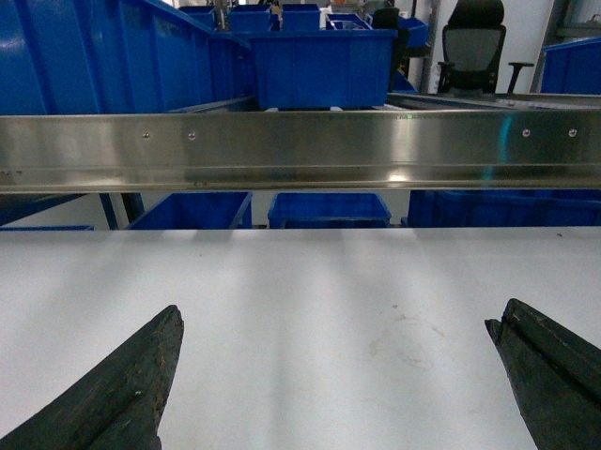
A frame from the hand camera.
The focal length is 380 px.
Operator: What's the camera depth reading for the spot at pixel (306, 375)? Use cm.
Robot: Roughly 34.0 cm
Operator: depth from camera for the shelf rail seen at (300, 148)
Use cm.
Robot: Roughly 47.8 cm
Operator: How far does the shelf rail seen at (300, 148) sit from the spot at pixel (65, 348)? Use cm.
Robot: Roughly 33.6 cm
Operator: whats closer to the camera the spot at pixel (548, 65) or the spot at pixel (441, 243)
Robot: The spot at pixel (441, 243)
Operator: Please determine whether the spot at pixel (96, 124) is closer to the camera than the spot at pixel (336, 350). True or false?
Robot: False
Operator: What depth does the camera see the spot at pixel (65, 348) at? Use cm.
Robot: Roughly 37.1 cm
